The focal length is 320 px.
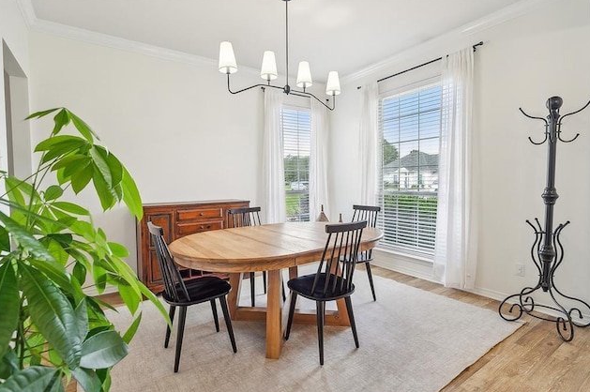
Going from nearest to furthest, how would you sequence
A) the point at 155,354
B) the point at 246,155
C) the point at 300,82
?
1. the point at 155,354
2. the point at 300,82
3. the point at 246,155

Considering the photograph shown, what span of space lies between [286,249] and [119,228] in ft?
7.62

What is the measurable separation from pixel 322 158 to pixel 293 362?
334 cm

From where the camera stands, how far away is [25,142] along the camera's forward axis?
2.94m

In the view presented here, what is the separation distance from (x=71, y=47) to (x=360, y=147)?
3.52m

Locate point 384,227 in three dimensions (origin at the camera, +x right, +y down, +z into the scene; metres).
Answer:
(1.21, 0.43, 4.31)

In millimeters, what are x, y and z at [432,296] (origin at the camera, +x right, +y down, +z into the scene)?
(1379, 1008, 3167)

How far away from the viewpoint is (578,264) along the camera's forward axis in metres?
2.59

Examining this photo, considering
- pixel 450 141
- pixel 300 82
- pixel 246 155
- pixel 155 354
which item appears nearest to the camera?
pixel 155 354

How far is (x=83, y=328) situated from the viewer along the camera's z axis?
54 cm

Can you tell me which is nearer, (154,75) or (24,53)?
(24,53)

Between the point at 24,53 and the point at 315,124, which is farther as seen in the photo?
the point at 315,124

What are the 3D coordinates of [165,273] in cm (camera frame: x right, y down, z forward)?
(-81, 49, 198)

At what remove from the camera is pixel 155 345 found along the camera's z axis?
226 cm

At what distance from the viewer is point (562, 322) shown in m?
2.54

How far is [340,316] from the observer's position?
101 inches

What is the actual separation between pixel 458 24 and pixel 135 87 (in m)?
3.50

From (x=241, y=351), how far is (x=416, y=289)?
2.06 meters

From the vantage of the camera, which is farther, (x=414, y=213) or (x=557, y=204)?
(x=414, y=213)

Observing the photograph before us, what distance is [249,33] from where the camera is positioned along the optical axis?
3272 mm

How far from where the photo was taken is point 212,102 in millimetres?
4058

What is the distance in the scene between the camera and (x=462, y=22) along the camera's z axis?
123 inches

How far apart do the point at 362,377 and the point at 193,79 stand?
3.64m
